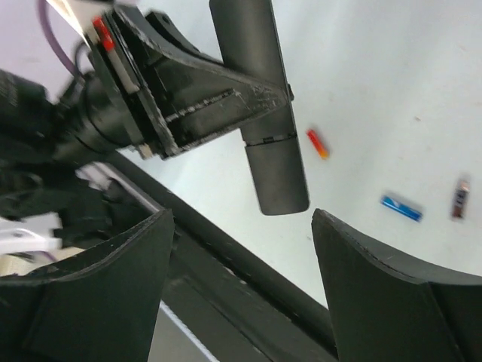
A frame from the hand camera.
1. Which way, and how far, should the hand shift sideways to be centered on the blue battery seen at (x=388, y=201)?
Right: 16.6 cm.
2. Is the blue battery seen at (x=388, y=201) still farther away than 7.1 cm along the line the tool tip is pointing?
Yes.
